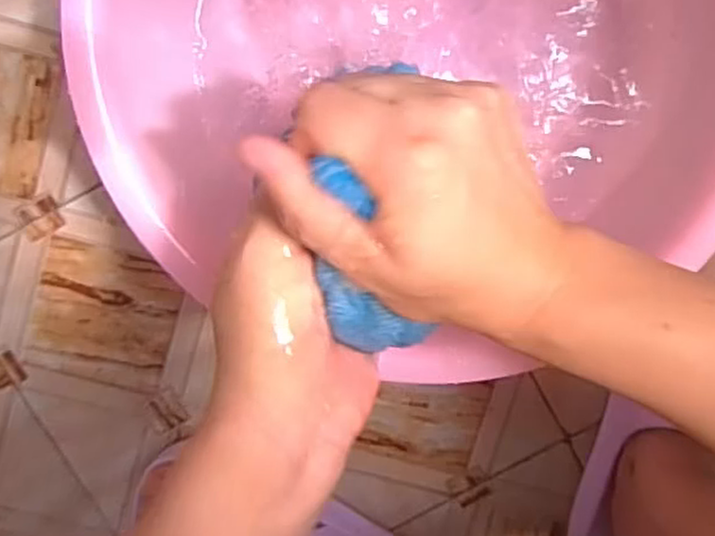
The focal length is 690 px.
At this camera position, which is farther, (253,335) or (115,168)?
(115,168)

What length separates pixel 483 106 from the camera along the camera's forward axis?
0.726ft

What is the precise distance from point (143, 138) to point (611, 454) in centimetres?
34.8

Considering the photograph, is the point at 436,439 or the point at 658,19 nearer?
the point at 658,19

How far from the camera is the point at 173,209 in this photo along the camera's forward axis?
0.347m

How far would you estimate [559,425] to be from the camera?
19.28 inches

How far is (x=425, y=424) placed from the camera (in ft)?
1.624

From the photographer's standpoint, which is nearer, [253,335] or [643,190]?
[253,335]

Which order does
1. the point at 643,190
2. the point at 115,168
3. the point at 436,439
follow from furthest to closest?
the point at 436,439 → the point at 643,190 → the point at 115,168

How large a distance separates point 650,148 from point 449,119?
21.5cm

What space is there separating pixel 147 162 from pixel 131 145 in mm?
11

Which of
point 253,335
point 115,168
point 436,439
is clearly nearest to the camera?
point 253,335

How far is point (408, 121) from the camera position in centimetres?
21.3

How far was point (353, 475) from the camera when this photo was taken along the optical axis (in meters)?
0.502

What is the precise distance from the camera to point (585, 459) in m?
0.489

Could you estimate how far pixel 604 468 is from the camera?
47.1 centimetres

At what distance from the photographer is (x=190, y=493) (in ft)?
0.855

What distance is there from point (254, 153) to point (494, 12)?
0.773 feet

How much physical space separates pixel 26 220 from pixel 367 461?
270 millimetres

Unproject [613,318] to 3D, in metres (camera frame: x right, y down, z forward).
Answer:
(0.089, 0.016, 0.236)

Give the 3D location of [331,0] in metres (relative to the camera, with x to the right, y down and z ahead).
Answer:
(-0.015, -0.160, 0.397)

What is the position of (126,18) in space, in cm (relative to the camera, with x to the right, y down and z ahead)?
(-10.8, -12.0, 32.8)
